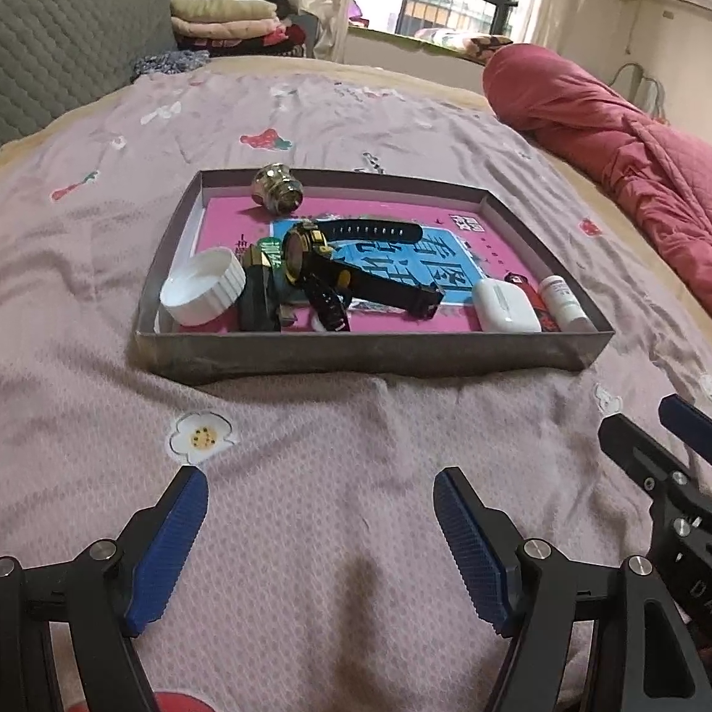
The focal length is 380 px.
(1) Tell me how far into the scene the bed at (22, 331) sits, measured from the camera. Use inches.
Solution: 7.5 in.
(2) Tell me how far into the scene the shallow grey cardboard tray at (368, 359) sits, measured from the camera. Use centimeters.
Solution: 19.5 cm.
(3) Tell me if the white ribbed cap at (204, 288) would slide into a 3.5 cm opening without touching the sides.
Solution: No.
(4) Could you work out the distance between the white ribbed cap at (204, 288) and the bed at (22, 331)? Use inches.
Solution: 5.3 in.
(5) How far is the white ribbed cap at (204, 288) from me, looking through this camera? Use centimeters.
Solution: 19.3 cm.
